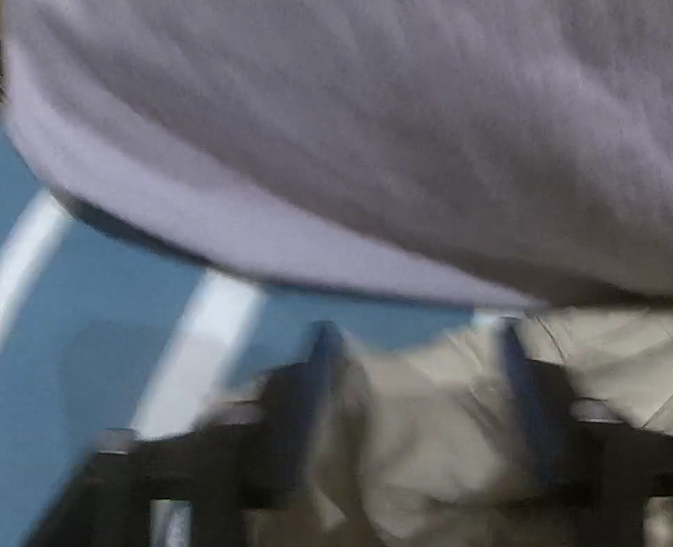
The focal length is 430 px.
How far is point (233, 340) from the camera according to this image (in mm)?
205

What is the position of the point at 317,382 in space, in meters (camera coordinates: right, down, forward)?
(-0.005, 0.027, 0.104)

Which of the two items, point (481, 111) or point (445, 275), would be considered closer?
point (481, 111)

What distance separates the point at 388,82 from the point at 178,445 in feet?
0.371

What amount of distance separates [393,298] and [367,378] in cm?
5.1

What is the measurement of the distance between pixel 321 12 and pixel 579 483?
13.4cm

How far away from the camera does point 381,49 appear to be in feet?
0.373

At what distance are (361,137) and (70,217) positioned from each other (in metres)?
0.190

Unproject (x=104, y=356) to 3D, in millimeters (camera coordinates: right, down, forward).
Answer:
(-121, 45, 197)

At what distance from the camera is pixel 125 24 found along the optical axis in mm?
131

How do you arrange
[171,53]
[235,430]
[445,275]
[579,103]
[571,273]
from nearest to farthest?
[235,430] → [579,103] → [171,53] → [571,273] → [445,275]

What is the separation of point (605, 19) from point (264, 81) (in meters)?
0.110

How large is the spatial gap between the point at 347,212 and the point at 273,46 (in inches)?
3.15

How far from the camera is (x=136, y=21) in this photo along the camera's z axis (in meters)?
0.130

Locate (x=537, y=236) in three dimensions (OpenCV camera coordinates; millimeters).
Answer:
(79, -14, 156)

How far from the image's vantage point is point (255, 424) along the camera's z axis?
0.086m

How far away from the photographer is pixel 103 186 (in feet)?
0.611

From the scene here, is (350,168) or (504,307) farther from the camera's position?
(504,307)

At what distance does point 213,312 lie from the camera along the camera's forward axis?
210 millimetres

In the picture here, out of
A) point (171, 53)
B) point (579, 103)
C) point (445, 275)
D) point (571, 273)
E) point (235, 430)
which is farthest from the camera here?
point (445, 275)

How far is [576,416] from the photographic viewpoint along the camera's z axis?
0.074m

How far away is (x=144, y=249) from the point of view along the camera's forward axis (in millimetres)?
219

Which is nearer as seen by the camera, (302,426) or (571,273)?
(302,426)
